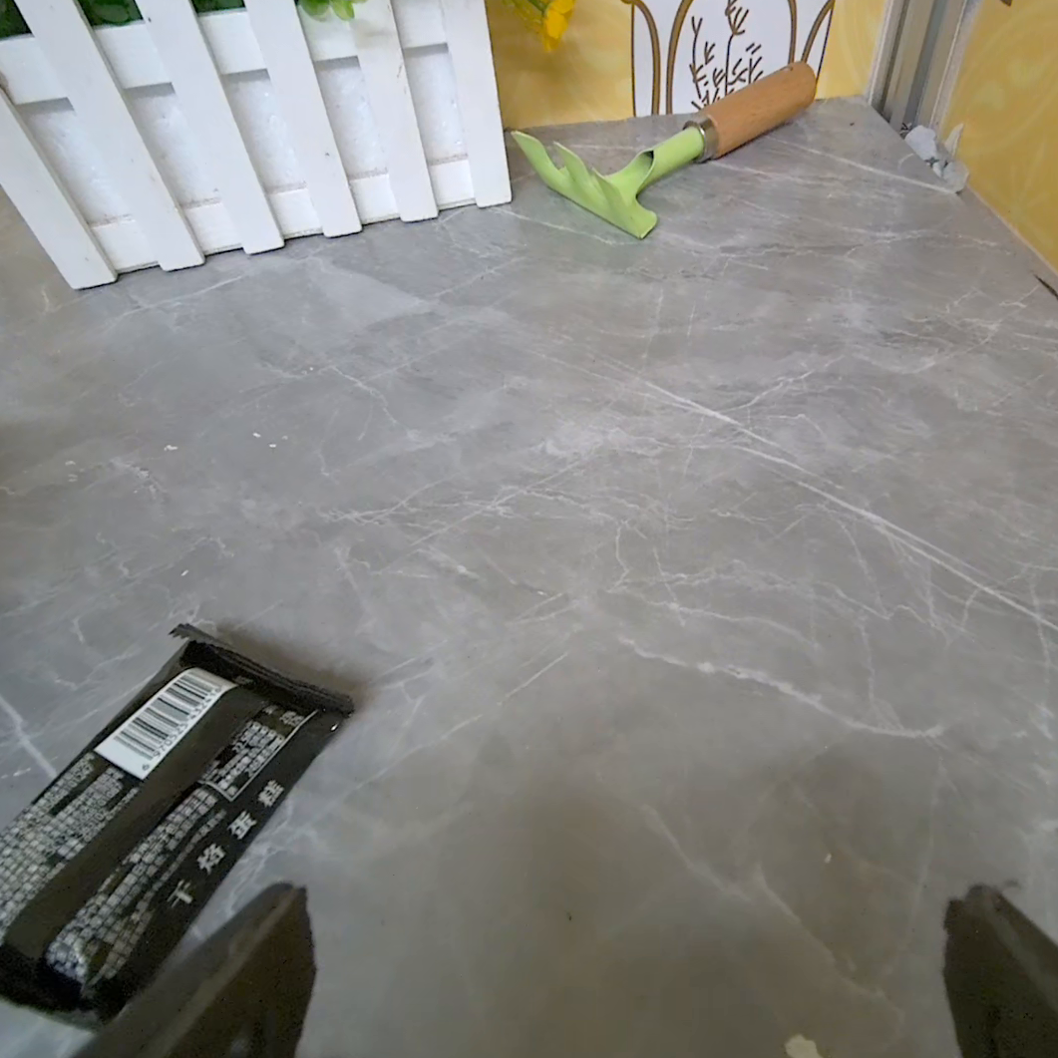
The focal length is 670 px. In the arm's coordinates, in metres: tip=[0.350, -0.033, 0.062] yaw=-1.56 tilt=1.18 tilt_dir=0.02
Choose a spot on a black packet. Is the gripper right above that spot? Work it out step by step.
Black packet: at (68, 909)
Where the gripper would land: (614, 995)
Gap right in the picture ≈ -0.106 m
Gap up in the picture ≈ 0.008 m
Picture right, in the arm's axes = (cos(yaw), sin(yaw)) = (cos(-1.56), sin(-1.56)) = (0.011, -1.000)
Picture up, in the arm's axes = (-sin(yaw), cos(yaw)) = (1.000, 0.011)
Move = gap right · picture right + gap up · picture up = -0.106 · (0.011, -1.000) + 0.008 · (1.000, 0.011) = (0.007, 0.106) m
Goal = tip + move = (0.350, -0.033) + (0.007, 0.106) = (0.357, 0.073) m
Length of the move = √(0.007² + 0.106²) = 0.106 m
Lined up (within 0.02 m)? 0.106 ≥ 0.02, so no
